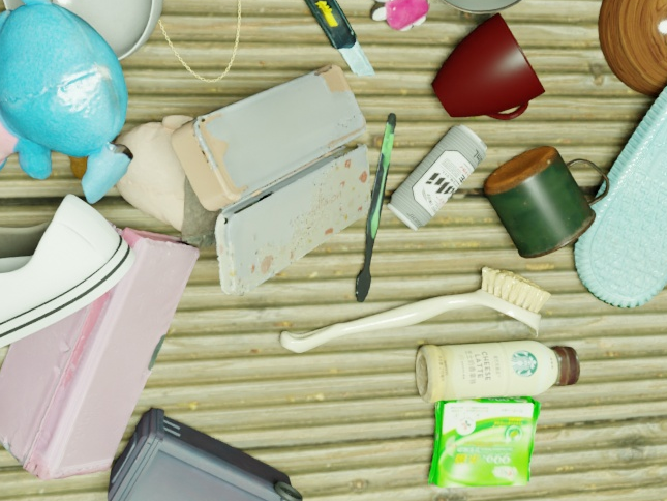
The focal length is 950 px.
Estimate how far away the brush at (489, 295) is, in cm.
93.6
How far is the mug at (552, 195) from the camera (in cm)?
92.3
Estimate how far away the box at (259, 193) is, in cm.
82.4
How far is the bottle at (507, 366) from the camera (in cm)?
95.7
